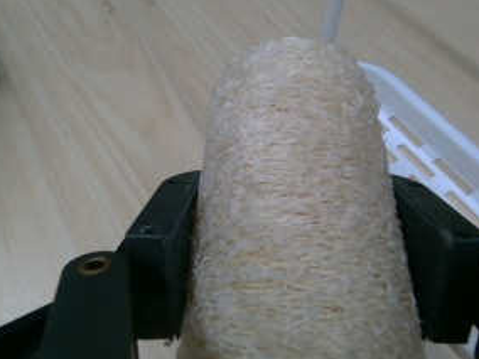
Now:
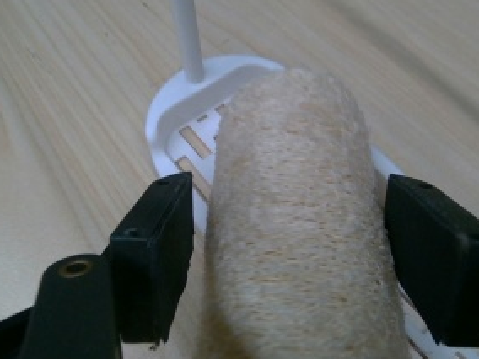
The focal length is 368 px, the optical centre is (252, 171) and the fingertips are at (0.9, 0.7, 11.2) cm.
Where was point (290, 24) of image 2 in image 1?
[384, 42]
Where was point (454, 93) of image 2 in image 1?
out of view
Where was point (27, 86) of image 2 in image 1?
[183, 73]
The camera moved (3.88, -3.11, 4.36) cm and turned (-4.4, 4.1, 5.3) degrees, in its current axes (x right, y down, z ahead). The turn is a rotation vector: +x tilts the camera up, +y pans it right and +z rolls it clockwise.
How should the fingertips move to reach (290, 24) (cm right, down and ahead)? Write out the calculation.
Same point in image 1: (384, 42)
Lens distortion: small
Without the rotation = (384, 42) rotated by (4.4, -4.1, -5.3) degrees = (345, 2)
Parallax in x = 345 - 290 = 55 px
Pixels from centre = 345 - 252 = 93 px
Depth = (focal length × move right - pixels from centre × move ahead) / parallax = (368 × 3.88 - 93 × 4.36) / 55 = (1427.84 - 405.48) / 55 = 1022.36 / 55 = 18.6 cm
Right of the camera = (x - centre x) × depth / focal length = (290 - 252) × 18.6 / 368 = 1.9 cm
Down from the camera = (y - centre y) × depth / focal length = (24 - 171) × 18.6 / 368 = -7.4 cm
From the fingertips = (right, down, depth) - fingertips = (1.9, -7.4, 18.6) - (0.9, 0.7, 11.2) = (1.0, -8.1, 7.4) cm
Between the fingers? no
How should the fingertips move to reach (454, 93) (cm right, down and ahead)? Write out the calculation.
Same point in image 1: out of view, so can't triangulate
Estimated depth ≈ 16.6 cm
Right of the camera = (x - centre x) × depth / focal length = (454 - 252) × 16.6 / 368 = 9.1 cm
Down from the camera = (y - centre y) × depth / focal length = (93 - 171) × 16.6 / 368 = -3.5 cm
From the fingertips = (right, down, depth) - fingertips = (9.1, -3.5, 16.6) - (0.9, 0.7, 11.2) = (8.2, -4.2, 5.4) cm
Between the fingers? no
